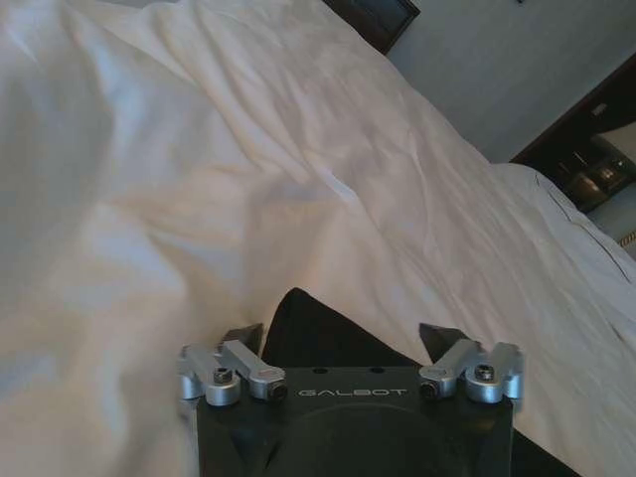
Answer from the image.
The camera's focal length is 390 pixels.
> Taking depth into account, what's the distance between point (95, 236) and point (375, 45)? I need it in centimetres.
I'd say 293.9 centimetres.
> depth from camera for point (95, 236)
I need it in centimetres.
About 19.3 centimetres from the camera.
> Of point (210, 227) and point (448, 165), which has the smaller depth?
Going with point (210, 227).
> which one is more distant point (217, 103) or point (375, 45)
Point (375, 45) is farther.
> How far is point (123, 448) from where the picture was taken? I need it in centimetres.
Looks like 13.6 centimetres.
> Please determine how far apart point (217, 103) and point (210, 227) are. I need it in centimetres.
Straight line: 15.3 centimetres.
